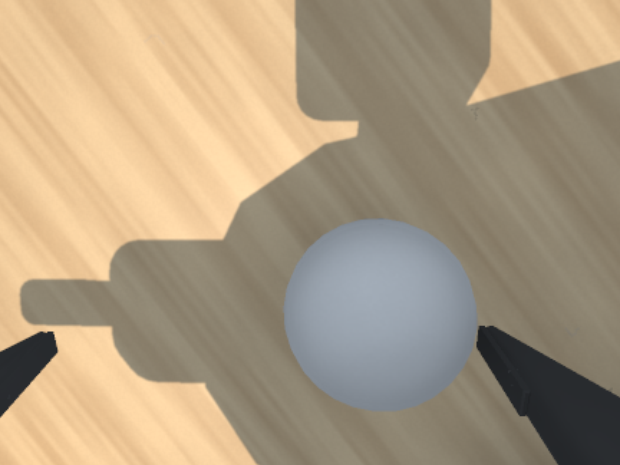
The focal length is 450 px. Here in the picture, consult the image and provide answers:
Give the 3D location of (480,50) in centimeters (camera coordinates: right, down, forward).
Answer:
(4.2, -4.4, 11.2)

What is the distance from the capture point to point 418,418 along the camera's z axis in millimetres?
122

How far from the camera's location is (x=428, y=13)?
112 mm

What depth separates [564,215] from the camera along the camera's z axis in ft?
0.38

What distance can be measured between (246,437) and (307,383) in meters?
0.02

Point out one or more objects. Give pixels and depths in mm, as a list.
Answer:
- ball [381, 315]: 79 mm

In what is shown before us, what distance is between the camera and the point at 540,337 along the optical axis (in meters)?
0.12

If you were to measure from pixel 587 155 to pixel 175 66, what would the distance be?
0.347ft

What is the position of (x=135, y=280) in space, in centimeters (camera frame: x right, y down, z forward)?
(-4.7, 1.3, 12.2)

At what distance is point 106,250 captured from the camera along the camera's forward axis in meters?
0.12

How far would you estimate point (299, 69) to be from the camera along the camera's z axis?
115 millimetres

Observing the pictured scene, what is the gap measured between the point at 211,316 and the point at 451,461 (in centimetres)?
7.5

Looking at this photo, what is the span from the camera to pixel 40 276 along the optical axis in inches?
4.84

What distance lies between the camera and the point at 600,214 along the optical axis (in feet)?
0.38

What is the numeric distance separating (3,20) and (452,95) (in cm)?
11.8
